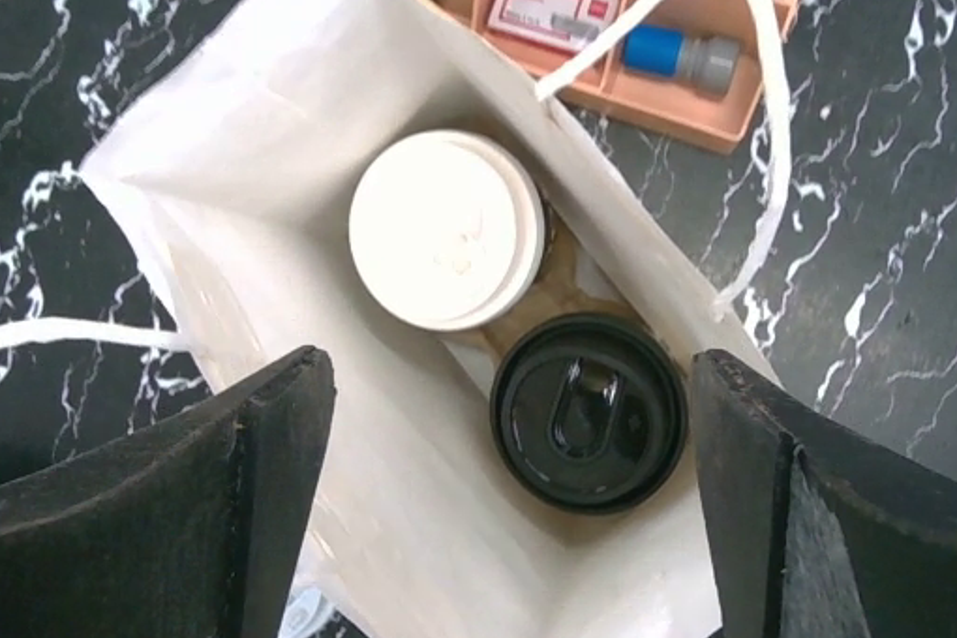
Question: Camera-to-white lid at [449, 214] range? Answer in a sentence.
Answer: It's roughly 14 inches from the lens.

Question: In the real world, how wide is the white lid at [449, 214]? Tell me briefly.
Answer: Approximately 3 inches.

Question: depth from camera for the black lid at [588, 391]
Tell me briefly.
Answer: About 14 inches from the camera.

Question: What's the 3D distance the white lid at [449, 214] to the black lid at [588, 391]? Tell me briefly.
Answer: Around 4 inches.

